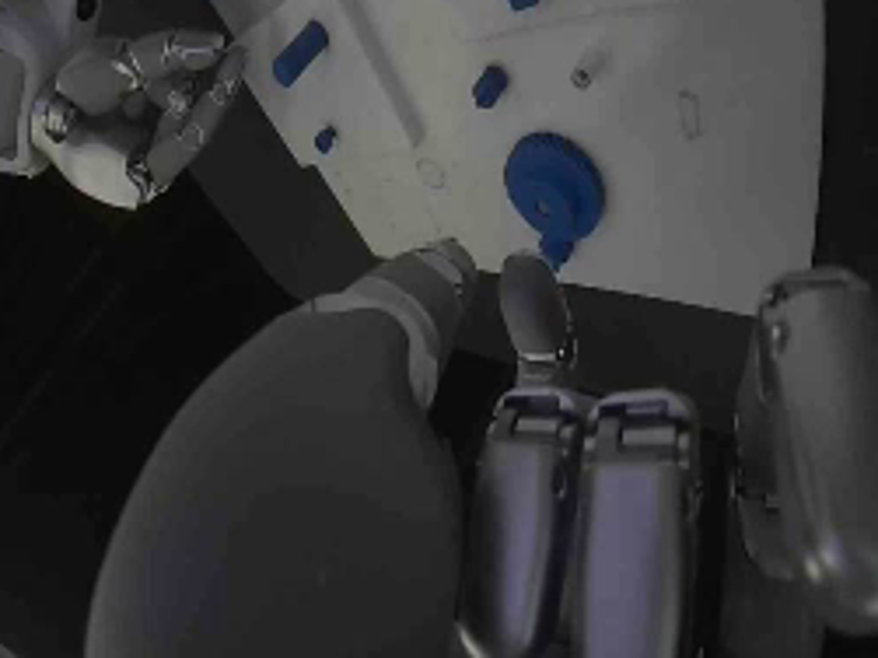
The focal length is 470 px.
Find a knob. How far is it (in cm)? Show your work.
Pixel: (547, 176)
Edge pixels: (519, 216), (601, 169)
Span in the image = √((601 − 519)² + (216 − 169)²) = 95 px
True span ≈ 5.4 cm
Depth = focal length × true span / span in the image = 470 × 5.4 / 95 = 26.7 cm
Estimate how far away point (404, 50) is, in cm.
25.9
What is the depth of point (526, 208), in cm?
27.2
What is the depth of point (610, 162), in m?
0.241
